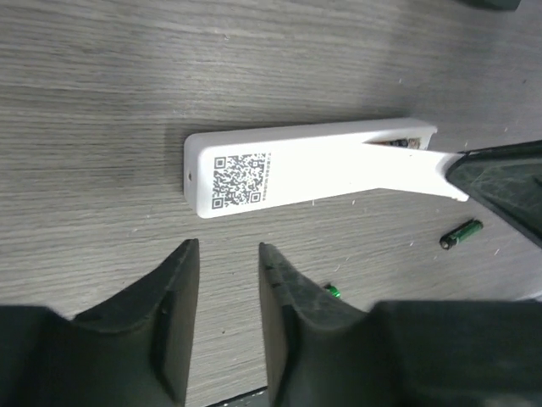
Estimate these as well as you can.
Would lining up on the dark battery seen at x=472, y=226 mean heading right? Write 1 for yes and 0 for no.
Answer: 1
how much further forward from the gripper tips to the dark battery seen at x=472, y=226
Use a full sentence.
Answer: The remaining forward travel before the fingers are even with the dark battery seen at x=472, y=226 is 0.109 m.
